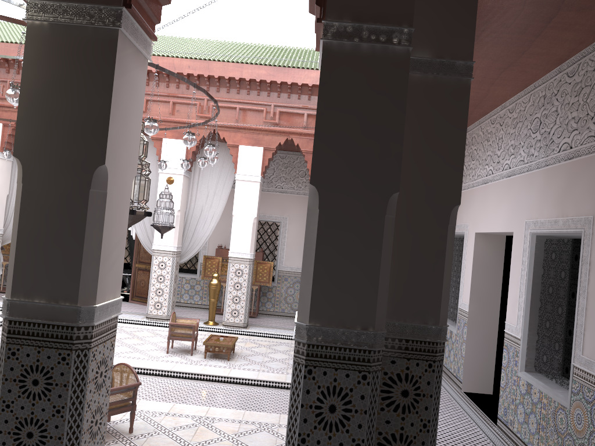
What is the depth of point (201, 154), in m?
3.803
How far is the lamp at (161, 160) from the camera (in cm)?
430.3
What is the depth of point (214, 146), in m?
3.519
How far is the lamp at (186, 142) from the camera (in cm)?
410.0
